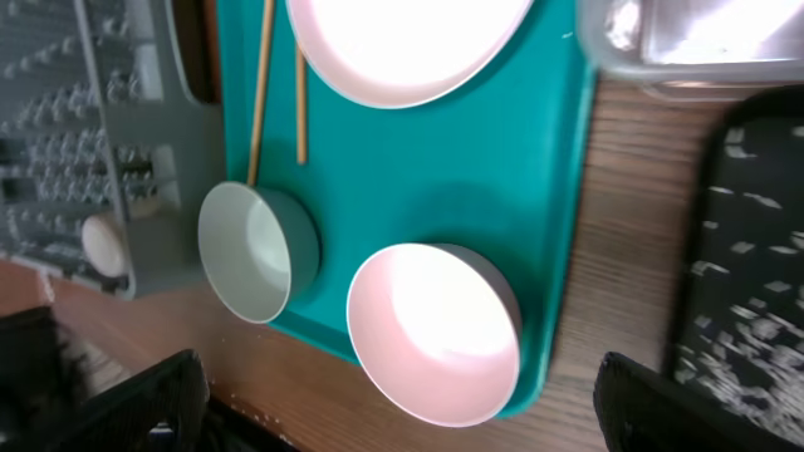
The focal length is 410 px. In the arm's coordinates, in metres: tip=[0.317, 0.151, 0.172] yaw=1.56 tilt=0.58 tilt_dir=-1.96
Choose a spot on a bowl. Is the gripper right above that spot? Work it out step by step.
Bowl: at (258, 239)
Spot straight below the gripper: (555, 227)
Gap right in the picture ~ -0.269 m
Gap up in the picture ~ -0.046 m
Picture right, in the arm's axes = (cos(yaw), sin(yaw)) = (cos(1.56), sin(1.56)) = (0.011, 1.000)
Picture up, in the arm's axes = (-sin(yaw), cos(yaw)) = (-1.000, 0.011)
Move = gap right * picture right + gap up * picture up = -0.269 * (0.011, 1.000) + (-0.046) * (-1.000, 0.011) = (0.043, -0.270) m
New position = tip + move = (0.317, 0.151) + (0.043, -0.270) = (0.360, -0.119) m
Length of the move = sqrt(0.043**2 + (-0.270)**2) = 0.273 m
Lined up (within 0.02 m)? 0.273 >= 0.02, so no
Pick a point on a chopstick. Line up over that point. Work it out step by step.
Chopstick: at (260, 94)
Spot straight below the gripper: (555, 227)
Gap right in the picture ~ -0.249 m
Gap up in the picture ~ 0.086 m
Picture right, in the arm's axes = (cos(yaw), sin(yaw)) = (cos(1.56), sin(1.56)) = (0.011, 1.000)
Picture up, in the arm's axes = (-sin(yaw), cos(yaw)) = (-1.000, 0.011)
Move = gap right * picture right + gap up * picture up = -0.249 * (0.011, 1.000) + 0.086 * (-1.000, 0.011) = (-0.089, -0.248) m
New position = tip + move = (0.317, 0.151) + (-0.089, -0.248) = (0.228, -0.097) m
Length of the move = sqrt((-0.089)**2 + (-0.248)**2) = 0.263 m
Lined up already (within 0.02 m)? 0.263 >= 0.02, so no
